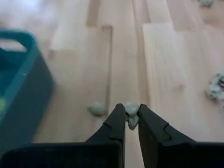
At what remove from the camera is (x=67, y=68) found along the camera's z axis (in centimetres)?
19.1

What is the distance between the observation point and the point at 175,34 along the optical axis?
20.3cm

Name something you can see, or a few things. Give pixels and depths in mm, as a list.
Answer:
- pale trinket [130, 112]: 100 mm

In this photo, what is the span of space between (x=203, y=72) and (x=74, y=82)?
148 mm

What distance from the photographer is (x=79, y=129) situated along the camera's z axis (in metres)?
0.148

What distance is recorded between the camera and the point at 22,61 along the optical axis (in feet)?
0.574

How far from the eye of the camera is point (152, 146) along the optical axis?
7.3 cm

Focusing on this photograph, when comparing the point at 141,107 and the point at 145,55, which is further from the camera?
the point at 145,55

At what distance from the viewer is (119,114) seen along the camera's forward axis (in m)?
0.087

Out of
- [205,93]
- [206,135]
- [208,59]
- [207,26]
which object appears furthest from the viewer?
[207,26]

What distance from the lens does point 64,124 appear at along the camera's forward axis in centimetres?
15.3

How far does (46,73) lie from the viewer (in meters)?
0.151

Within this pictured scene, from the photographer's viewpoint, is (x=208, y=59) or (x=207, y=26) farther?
(x=207, y=26)

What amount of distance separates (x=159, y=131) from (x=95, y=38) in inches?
6.98

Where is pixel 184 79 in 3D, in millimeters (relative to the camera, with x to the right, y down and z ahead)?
(81, -5, 165)

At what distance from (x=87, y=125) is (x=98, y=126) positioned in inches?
0.45

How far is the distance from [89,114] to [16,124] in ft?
0.207

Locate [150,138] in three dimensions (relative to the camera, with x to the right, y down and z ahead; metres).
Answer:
(0.020, 0.027, 0.076)
